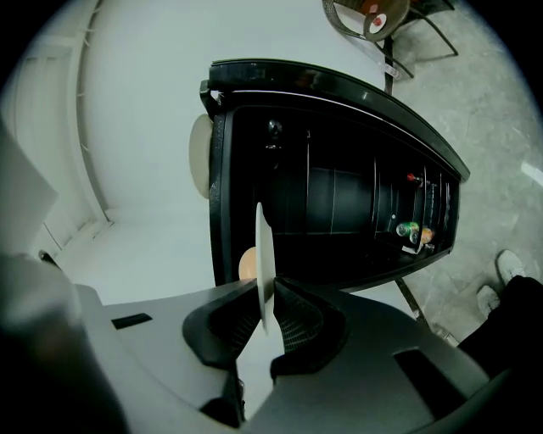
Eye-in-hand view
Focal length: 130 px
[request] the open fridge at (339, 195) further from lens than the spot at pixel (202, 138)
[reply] yes
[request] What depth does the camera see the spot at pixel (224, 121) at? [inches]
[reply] 6.8 inches
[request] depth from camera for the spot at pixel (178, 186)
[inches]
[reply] 29.4 inches
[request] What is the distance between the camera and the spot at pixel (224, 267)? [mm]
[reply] 207 millimeters
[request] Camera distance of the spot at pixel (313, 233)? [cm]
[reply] 53.3 centimeters
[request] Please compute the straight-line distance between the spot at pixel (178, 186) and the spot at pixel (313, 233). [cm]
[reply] 88.3 centimeters
